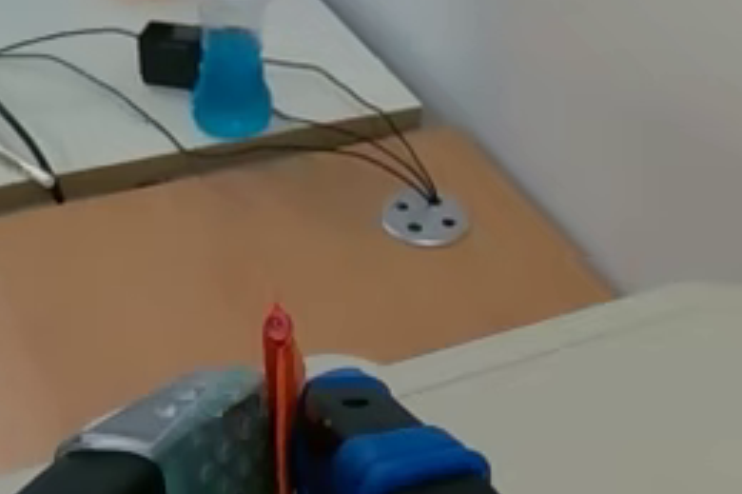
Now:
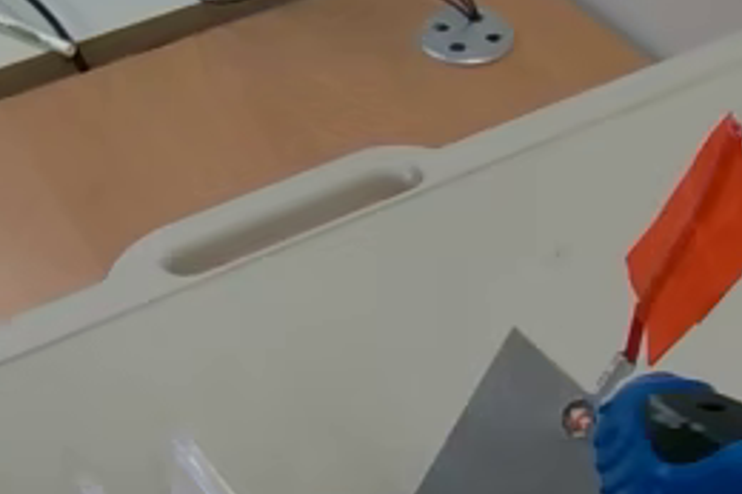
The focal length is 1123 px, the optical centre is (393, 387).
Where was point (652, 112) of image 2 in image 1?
[580, 356]
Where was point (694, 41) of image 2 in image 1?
[631, 254]
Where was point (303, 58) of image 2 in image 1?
[270, 219]
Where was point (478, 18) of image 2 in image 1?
[436, 202]
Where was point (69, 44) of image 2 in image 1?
[49, 175]
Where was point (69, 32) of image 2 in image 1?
[50, 164]
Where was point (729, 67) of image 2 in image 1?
[652, 321]
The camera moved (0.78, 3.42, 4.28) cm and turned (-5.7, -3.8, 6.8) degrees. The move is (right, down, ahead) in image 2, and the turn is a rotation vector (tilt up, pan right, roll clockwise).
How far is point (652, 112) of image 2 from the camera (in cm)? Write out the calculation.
Match in image 1: (580, 356)
Lens distortion: small
Corrected for the turn = (580, 356) rotated by (5.7, 3.8, -6.8) degrees = (648, 216)
Parallax in y = 216 − 112 = 104 px
Pixels from centre = 216 − 387 = -171 px
Depth = (focal length × move down − pixels from centre × move ahead) / parallax = (1123 × 3.42 − (-171) × 4.28) / 104 = (3840.66 − (-731.88)) / 104 = 4572.54 / 104 = 44.0 cm
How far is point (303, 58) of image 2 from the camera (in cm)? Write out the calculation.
Match in image 1: (270, 219)
Lens distortion: small
Corrected for the turn = (270, 219) rotated by (5.7, 3.8, -6.8) degrees = (317, 116)
Parallax in y = 116 − 58 = 58 px
Pixels from centre = 116 − 387 = -271 px
Depth = (focal length × move down − pixels from centre × move ahead) / parallax = (1123 × 3.42 − (-271) × 4.28) / 58 = (3840.66 − (-1159.88)) / 58 = 5000.54 / 58 = 86.2 cm
